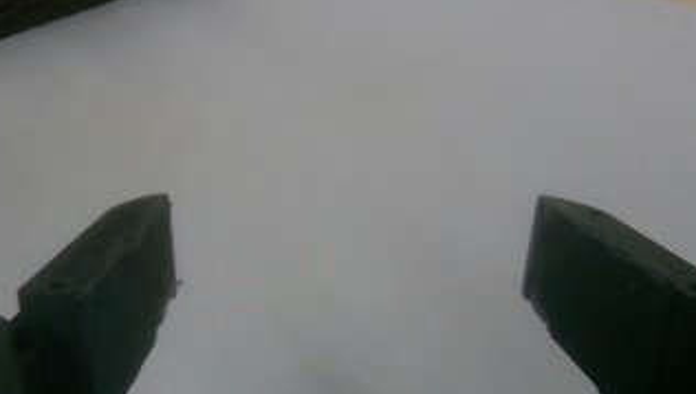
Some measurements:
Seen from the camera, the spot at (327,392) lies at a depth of 16.6 centimetres.
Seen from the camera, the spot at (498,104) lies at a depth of 28.3 centimetres.
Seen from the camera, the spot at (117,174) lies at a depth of 23.9 centimetres.
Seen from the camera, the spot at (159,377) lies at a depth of 16.8 centimetres.
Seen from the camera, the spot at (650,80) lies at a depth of 30.1 centimetres.
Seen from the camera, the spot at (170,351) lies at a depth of 17.5 centimetres.
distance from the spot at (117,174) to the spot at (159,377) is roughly 11.7 centimetres
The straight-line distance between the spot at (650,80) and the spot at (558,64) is 5.2 centimetres.
